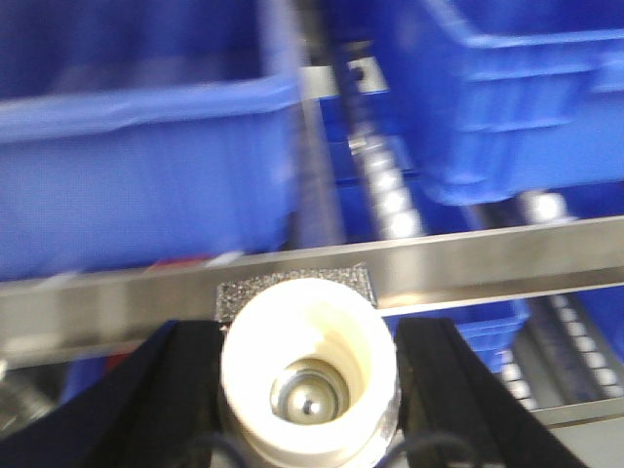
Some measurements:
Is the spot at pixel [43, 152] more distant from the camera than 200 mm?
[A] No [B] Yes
B
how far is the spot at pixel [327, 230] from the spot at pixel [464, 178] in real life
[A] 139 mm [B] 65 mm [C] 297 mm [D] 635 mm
A
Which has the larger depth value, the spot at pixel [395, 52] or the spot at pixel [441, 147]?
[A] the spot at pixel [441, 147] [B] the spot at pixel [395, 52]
B
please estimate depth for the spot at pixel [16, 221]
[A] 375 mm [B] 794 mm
A
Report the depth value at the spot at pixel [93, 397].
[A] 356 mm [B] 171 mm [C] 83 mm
C
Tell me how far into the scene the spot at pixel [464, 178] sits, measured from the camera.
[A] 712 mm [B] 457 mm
B
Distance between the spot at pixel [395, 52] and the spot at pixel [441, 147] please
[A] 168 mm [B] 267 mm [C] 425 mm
A
